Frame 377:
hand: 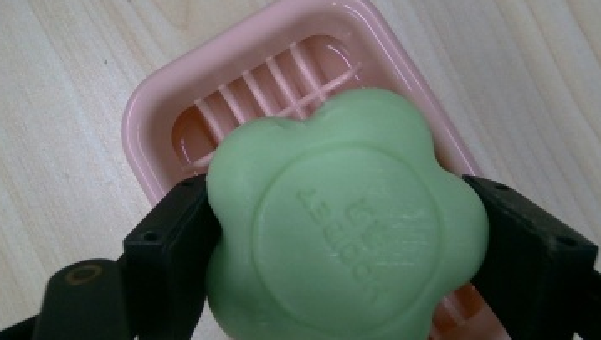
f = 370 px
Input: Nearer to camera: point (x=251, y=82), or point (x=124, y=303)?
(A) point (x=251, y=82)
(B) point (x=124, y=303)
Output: (B) point (x=124, y=303)
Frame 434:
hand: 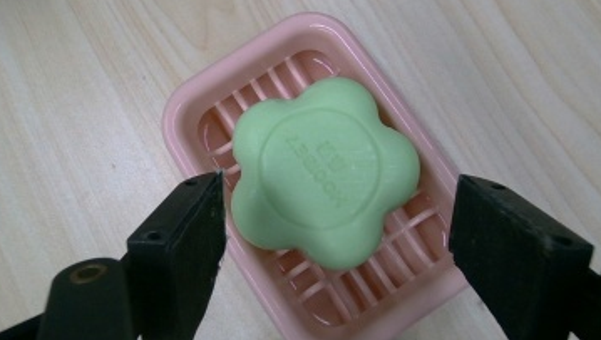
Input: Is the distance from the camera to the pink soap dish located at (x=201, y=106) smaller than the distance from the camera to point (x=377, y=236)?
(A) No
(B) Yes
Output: (A) No
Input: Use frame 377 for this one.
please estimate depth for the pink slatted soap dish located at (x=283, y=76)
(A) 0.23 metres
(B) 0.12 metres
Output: (B) 0.12 metres
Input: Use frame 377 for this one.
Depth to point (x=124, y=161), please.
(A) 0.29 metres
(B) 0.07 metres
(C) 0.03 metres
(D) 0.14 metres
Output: (D) 0.14 metres
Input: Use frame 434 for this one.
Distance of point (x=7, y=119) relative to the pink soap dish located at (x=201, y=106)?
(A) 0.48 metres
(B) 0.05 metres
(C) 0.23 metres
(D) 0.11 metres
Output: (D) 0.11 metres
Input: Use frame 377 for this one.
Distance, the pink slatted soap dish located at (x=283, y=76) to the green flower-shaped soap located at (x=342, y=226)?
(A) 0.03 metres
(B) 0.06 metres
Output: (B) 0.06 metres
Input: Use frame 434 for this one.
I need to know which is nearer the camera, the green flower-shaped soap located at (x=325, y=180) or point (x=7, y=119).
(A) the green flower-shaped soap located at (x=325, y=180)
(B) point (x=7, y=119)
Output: (A) the green flower-shaped soap located at (x=325, y=180)
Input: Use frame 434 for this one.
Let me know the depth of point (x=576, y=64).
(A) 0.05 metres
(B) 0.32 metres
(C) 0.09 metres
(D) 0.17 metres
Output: (D) 0.17 metres
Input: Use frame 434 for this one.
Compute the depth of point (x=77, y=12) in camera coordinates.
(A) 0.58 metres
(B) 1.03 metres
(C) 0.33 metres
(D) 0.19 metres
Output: (D) 0.19 metres
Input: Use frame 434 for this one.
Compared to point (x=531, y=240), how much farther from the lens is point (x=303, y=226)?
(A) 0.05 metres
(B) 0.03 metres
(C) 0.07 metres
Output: (A) 0.05 metres
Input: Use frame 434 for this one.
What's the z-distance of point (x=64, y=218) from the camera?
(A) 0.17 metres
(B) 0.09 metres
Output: (A) 0.17 metres
